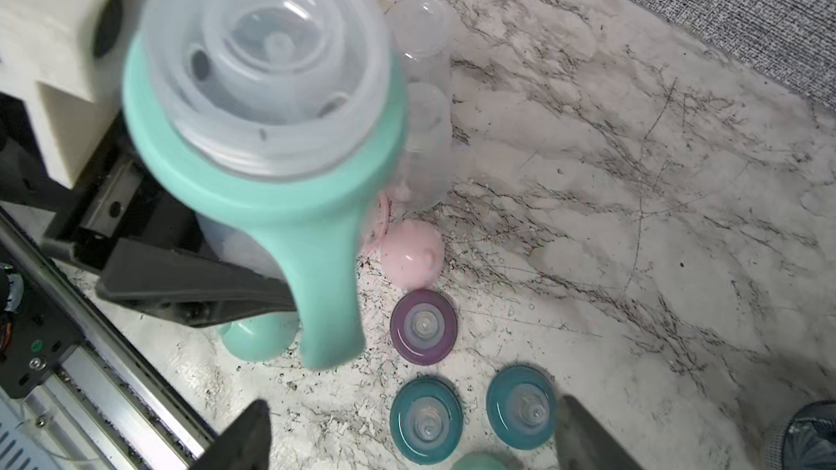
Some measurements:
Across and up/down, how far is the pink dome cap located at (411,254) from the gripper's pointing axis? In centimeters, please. Left: 0.6 centimetres / down: 10.6 centimetres
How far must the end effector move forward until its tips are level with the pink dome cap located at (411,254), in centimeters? Approximately 24.0 centimetres
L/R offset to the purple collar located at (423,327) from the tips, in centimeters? Right: 0.6 centimetres
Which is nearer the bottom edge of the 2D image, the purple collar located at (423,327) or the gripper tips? The gripper tips
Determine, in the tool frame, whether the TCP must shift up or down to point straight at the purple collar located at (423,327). Down
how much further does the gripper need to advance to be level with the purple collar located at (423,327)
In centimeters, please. Approximately 21.4 centimetres
